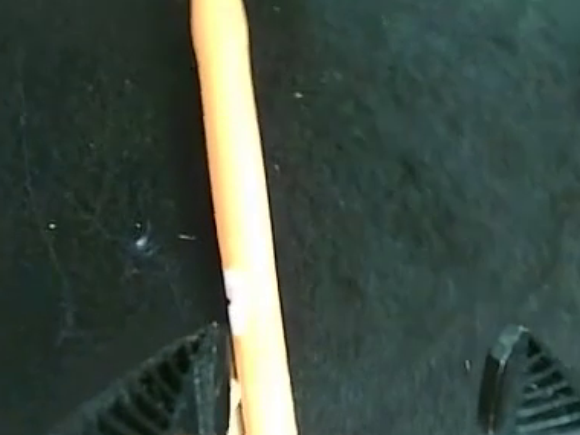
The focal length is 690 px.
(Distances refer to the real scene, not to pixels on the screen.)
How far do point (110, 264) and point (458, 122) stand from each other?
8.6 centimetres

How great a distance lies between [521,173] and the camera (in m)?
0.16

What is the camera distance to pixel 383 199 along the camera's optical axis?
15.9 centimetres

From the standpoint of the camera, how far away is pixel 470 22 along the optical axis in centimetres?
16.3

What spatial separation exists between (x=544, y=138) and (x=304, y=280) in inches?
2.59

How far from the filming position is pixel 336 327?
15.6cm

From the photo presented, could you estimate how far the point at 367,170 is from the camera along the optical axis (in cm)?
15.9

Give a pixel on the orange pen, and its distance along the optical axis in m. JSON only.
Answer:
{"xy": [243, 269], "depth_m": 0.142}

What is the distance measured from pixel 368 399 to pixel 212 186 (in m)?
0.06

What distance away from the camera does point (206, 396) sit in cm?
12.6

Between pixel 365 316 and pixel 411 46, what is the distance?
6.4cm

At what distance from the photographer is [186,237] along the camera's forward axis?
0.15m

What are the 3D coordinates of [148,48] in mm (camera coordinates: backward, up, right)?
(-153, 37, -31)

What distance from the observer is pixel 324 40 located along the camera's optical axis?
159 mm

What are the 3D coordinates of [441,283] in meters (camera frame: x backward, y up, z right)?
(-0.159, -0.015, 0.035)
